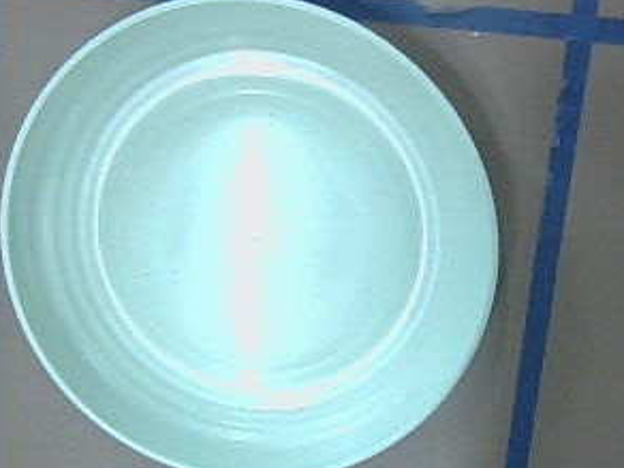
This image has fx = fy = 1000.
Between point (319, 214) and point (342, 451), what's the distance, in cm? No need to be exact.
Estimated: 10 centimeters.

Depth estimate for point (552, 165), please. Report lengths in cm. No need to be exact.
39 centimeters from the camera.

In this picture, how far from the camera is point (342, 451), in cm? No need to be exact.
41 centimeters, roughly.

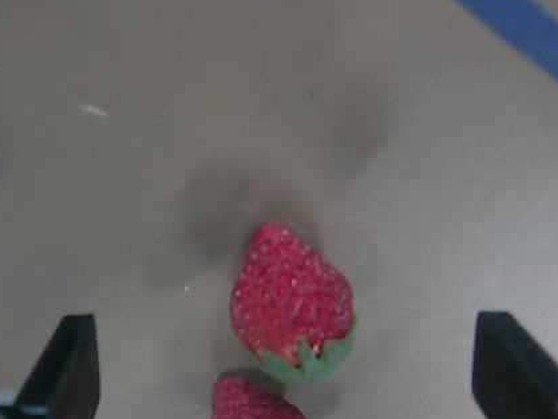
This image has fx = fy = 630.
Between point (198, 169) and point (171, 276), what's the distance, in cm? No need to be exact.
Estimated: 3 centimeters.

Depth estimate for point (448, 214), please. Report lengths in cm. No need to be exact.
17 centimeters from the camera.

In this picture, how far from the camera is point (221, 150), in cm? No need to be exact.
15 centimeters, roughly.

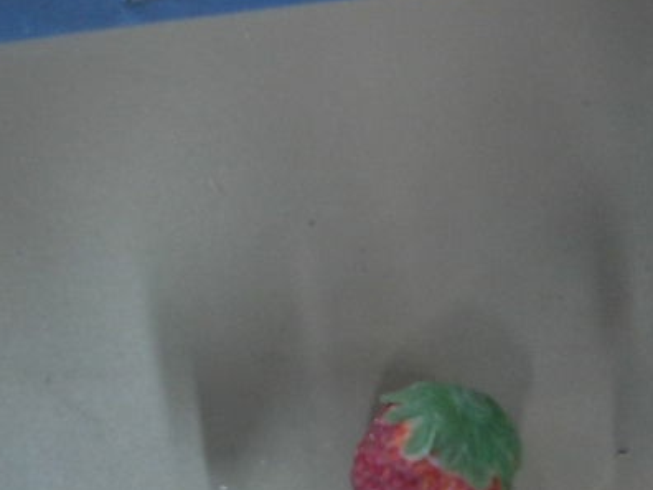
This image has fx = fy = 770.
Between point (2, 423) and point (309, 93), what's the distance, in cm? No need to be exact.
Estimated: 10 centimeters.

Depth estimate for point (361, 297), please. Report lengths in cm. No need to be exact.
16 centimeters from the camera.

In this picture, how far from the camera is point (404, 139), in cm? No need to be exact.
16 centimeters, roughly.

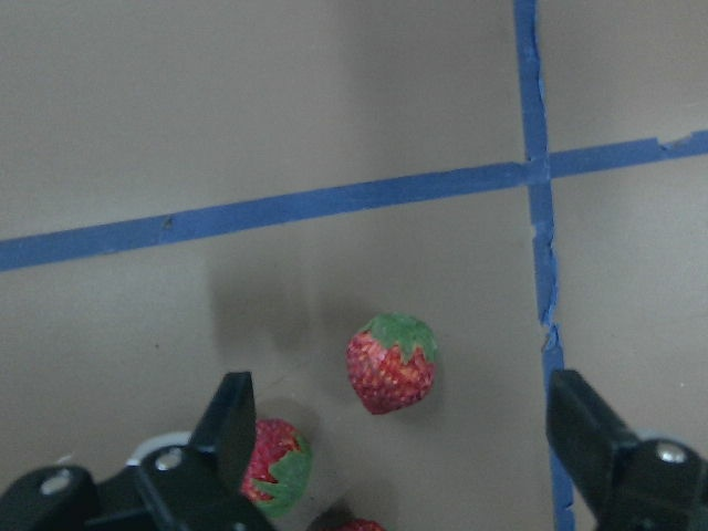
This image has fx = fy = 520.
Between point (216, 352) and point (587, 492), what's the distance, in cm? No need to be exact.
Estimated: 13 centimeters.

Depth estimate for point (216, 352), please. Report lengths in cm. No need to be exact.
18 centimeters from the camera.

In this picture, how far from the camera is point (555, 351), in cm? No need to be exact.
21 centimeters, roughly.

